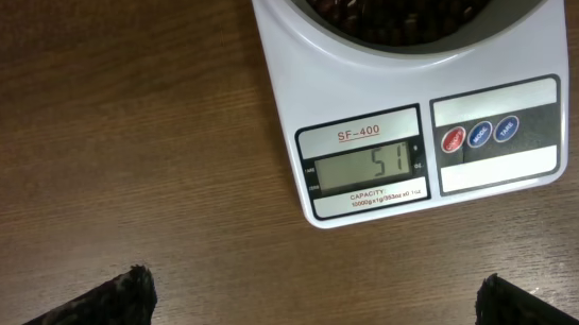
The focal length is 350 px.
the grey display how wide
In meters, please.
=> 0.018
distance the red button at pixel (455, 137) and the white scale at pixel (429, 133)
In meters, please.
=> 0.014
